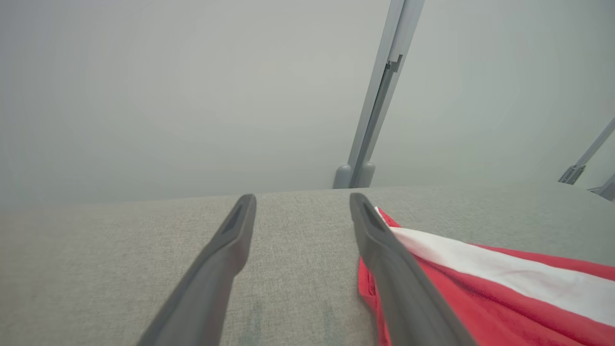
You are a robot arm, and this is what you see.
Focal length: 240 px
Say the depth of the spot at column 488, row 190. 37.6 centimeters
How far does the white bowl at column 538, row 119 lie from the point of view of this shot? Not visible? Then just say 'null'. null
